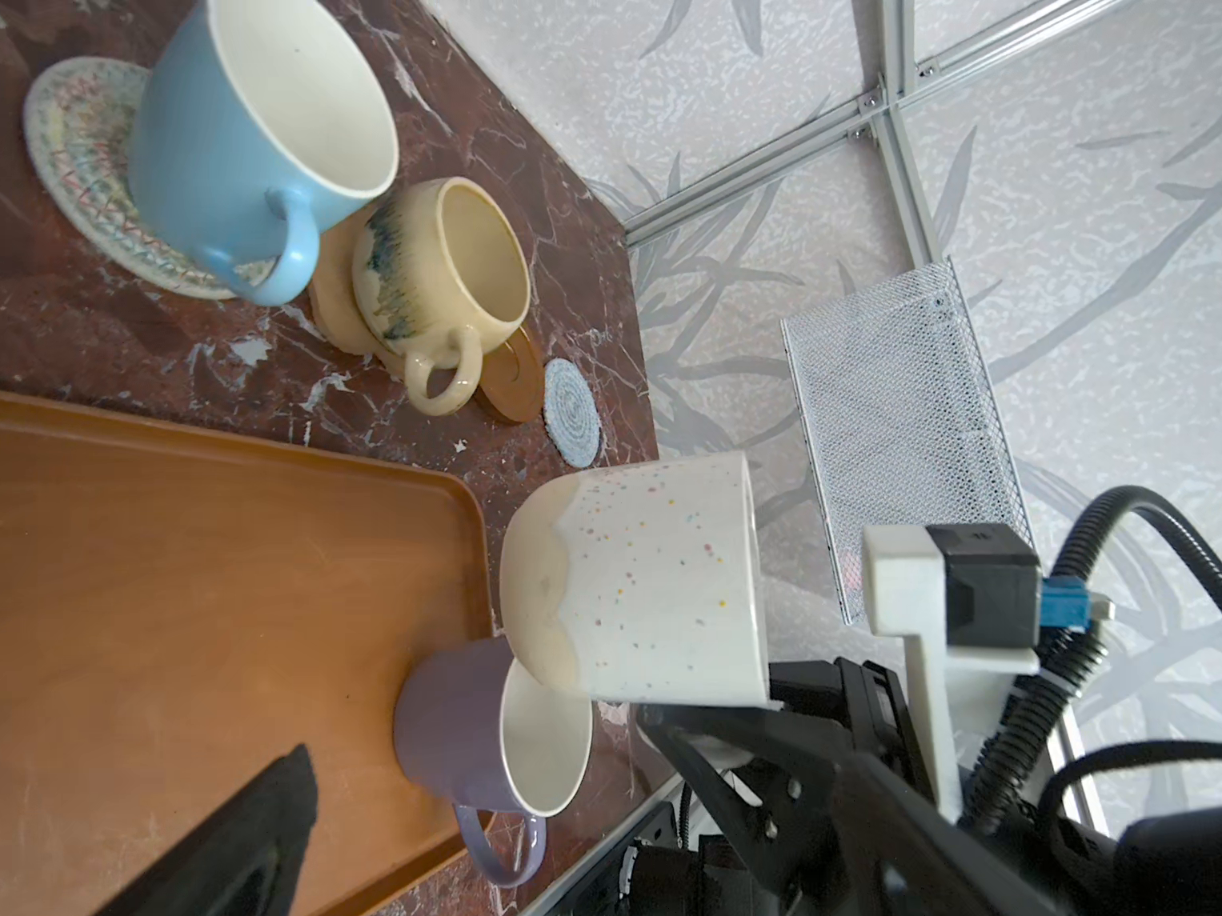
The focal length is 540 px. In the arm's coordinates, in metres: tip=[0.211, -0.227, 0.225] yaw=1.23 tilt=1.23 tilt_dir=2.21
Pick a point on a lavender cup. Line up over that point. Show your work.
Lavender cup: pixel (492, 738)
Spot straight below the gripper: (76, 770)
Offset right in the picture: about 0.133 m
Offset up in the picture: about 0.010 m
Picture right, in the arm's axes = (cos(yaw), sin(yaw)) = (cos(1.23), sin(1.23)) = (0.334, 0.942)
Picture up, in the arm's axes = (-sin(yaw), cos(yaw)) = (-0.942, 0.334)
Move = offset right * picture right + offset up * picture up = 0.133 * (0.334, 0.942) + 0.010 * (-0.942, 0.334) = (0.035, 0.129) m
New position = tip + move = (0.211, -0.227) + (0.035, 0.129) = (0.246, -0.098) m
Length of the move = sqrt(0.035^2 + 0.129^2) = 0.134 m
Lined up already (within 0.02 m)? 0.134 >= 0.02, so no
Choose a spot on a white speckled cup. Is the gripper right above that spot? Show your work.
White speckled cup: pixel (631, 598)
Spot straight below the gripper: (76, 770)
Offset right in the picture: about 0.073 m
Offset up in the picture: about 0.048 m
Picture right, in the arm's axes = (cos(yaw), sin(yaw)) = (cos(1.23), sin(1.23)) = (0.334, 0.942)
Picture up, in the arm's axes = (-sin(yaw), cos(yaw)) = (-0.942, 0.334)
Move = offset right * picture right + offset up * picture up = 0.073 * (0.334, 0.942) + 0.048 * (-0.942, 0.334) = (-0.021, 0.085) m
New position = tip + move = (0.211, -0.227) + (-0.021, 0.085) = (0.190, -0.142) m
Length of the move = sqrt((-0.021)^2 + 0.085^2) = 0.088 m
Lined up (within 0.02 m)? 0.088 >= 0.02, so no
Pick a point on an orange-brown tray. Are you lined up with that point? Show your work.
Orange-brown tray: pixel (108, 602)
Spot straight below the gripper: (76, 770)
Offset right in the picture: about -0.007 m (as if seen from straight overhead; perspective puts the point's pixel right of the landing spot)
Offset up in the picture: about 0.057 m
Picture right, in the arm's axes = (cos(yaw), sin(yaw)) = (cos(1.23), sin(1.23)) = (0.334, 0.942)
Picture up, in the arm's axes = (-sin(yaw), cos(yaw)) = (-0.942, 0.334)
Move = offset right * picture right + offset up * picture up = -0.007 * (0.334, 0.942) + 0.057 * (-0.942, 0.334) = (-0.056, 0.012) m
New position = tip + move = (0.211, -0.227) + (-0.056, 0.012) = (0.155, -0.215) m
Length of the move = sqrt((-0.056)^2 + 0.012^2) = 0.057 m
Lined up (within 0.02 m)? 0.057 >= 0.02, so no
